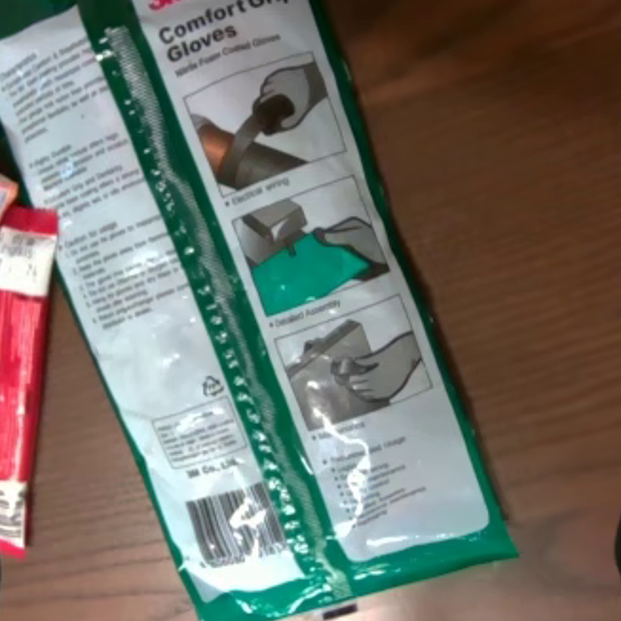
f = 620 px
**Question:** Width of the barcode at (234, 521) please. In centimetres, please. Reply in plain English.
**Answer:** The real width of the barcode at (234, 521) is roughly 3.5 centimetres.

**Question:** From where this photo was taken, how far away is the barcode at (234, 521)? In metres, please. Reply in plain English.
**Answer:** The barcode at (234, 521) is at a depth of 0.253 metres.

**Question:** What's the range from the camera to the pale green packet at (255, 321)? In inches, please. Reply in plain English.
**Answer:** In camera coordinates, the pale green packet at (255, 321) has a depth of 9.3 inches.

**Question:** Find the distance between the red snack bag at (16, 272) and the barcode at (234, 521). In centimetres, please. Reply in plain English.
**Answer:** Measured in 3D, the distance from the red snack bag at (16, 272) to the barcode at (234, 521) is 13.3 centimetres.

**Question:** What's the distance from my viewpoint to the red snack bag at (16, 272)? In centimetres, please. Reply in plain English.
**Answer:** The distance between the lens and the red snack bag at (16, 272) is 24.3 centimetres.

